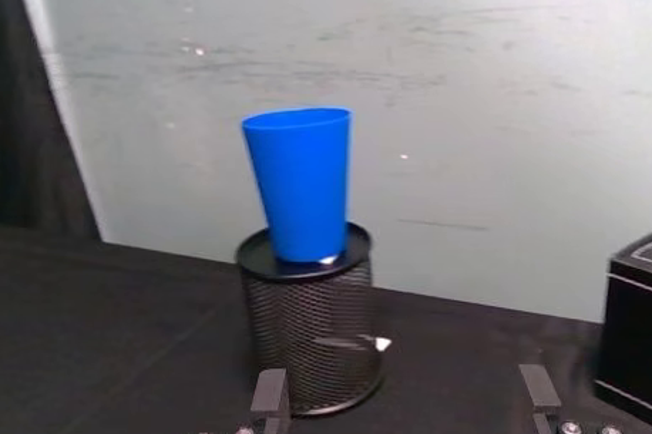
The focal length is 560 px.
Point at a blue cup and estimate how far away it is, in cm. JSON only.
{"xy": [296, 147], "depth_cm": 29.7}
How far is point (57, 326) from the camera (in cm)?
46.3
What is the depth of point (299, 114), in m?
0.35
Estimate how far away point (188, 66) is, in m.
0.85
